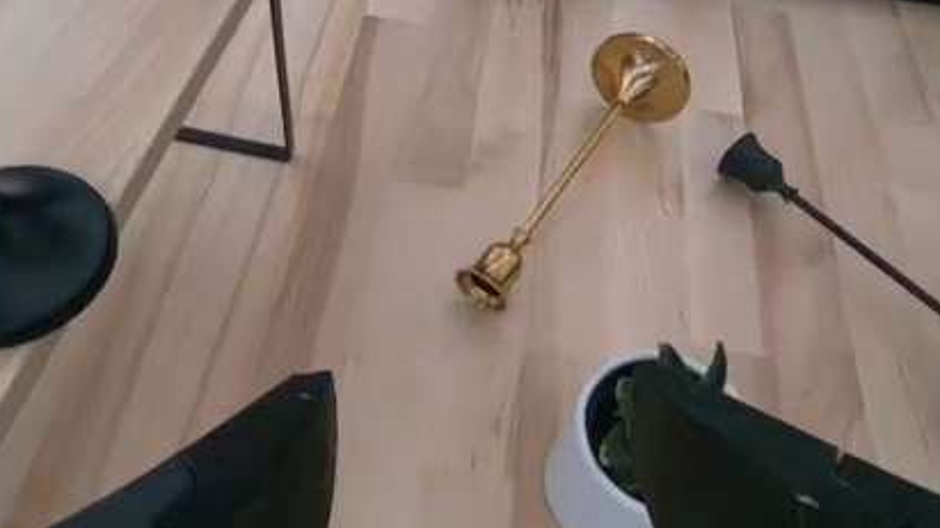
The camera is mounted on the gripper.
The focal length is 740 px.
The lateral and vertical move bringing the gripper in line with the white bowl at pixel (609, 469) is 65 mm to the right and 123 mm down.
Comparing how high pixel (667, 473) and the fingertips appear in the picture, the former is lower.
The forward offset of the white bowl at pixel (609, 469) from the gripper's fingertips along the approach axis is 159 mm.
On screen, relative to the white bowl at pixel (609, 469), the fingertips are higher.
